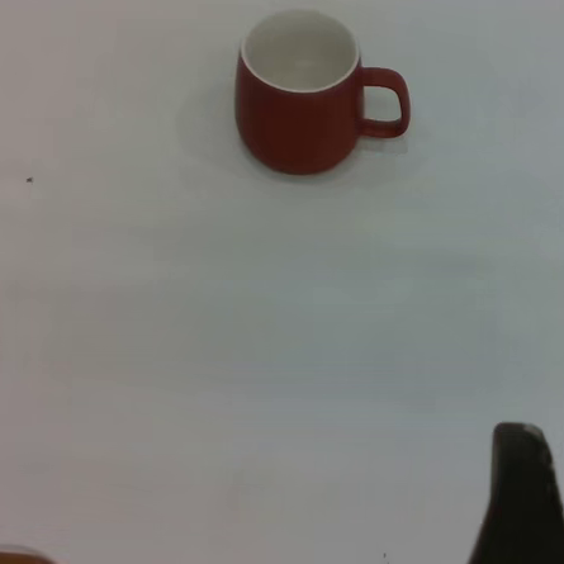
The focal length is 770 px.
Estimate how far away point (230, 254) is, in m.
0.537
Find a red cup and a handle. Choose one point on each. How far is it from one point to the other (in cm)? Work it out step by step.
Red cup: pixel (303, 79), depth ≈ 58.5 cm
Handle: pixel (377, 76), depth ≈ 55.1 cm
Gap across the image ≈ 5.7 cm
Depth gap = 58.5 − 55.1 = 3.4 cm
Straight-line distance = √(gap across the image² + depth gap²) = √(5.7² + 3.4²) = 6.6 cm
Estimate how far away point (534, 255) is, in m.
0.562
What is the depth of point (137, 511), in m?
0.447
